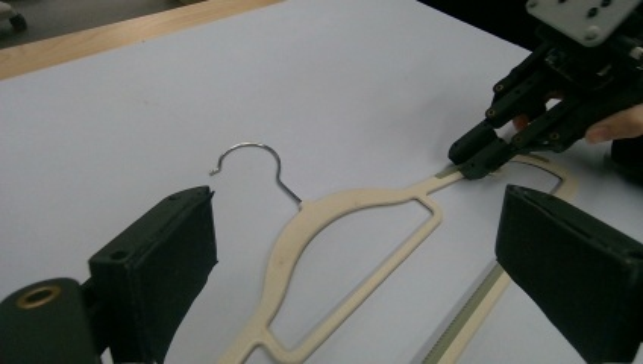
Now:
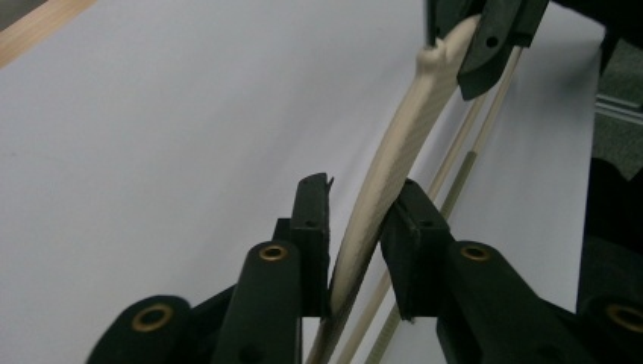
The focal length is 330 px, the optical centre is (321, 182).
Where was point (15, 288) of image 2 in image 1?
[109, 209]
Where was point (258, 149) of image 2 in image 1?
[356, 169]
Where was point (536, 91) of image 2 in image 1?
[626, 208]
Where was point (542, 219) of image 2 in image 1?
hidden
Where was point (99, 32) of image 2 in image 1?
[239, 35]
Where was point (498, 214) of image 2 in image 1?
hidden
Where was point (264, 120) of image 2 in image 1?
[366, 147]
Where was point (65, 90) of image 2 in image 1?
[200, 67]
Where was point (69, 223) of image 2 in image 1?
[171, 171]
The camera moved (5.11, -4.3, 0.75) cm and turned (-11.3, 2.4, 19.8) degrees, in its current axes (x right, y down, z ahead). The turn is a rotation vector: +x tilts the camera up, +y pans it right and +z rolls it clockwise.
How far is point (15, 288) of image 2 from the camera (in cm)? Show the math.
Same point in image 1: (109, 209)
Lens distortion: small
Without the rotation = (109, 209) rotated by (11.3, -2.4, -19.8) degrees = (104, 218)
Disparity in x = 104 - 15 = 89 px
Pixels from centre = 104 - 321 = -217 px
Depth = (focal length * move right - pixels from centre * move ahead) / disparity = (330 * 5.11 - (-217) * 0.75) / 89 = (1686.3 - (-162.75)) / 89 = 1849.05 / 89 = 20.8 cm
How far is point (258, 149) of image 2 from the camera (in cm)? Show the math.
Same point in image 1: (356, 169)
Lens distortion: small
Without the rotation = (356, 169) rotated by (11.3, -2.4, -19.8) degrees = (325, 95)
Disparity in x = 325 - 258 = 67 px
Pixels from centre = 325 - 321 = 4 px
Depth = (focal length * move right - pixels from centre * move ahead) / disparity = (330 * 5.11 - 4 * 0.75) / 67 = (1686.3 - 3) / 67 = 1683.3 / 67 = 25.1 cm
